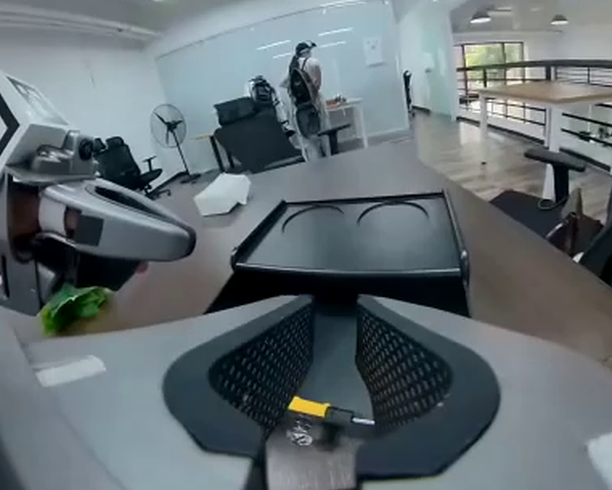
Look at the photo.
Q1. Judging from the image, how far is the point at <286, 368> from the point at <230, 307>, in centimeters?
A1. Around 20.1 cm.

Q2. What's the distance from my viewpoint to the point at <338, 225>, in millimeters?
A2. Around 292 mm.

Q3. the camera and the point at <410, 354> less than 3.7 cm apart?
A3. No.

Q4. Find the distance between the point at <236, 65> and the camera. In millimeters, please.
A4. Around 2946 mm.

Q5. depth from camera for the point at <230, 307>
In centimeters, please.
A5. Around 27.6 cm.

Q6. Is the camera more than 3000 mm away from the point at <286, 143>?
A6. No.

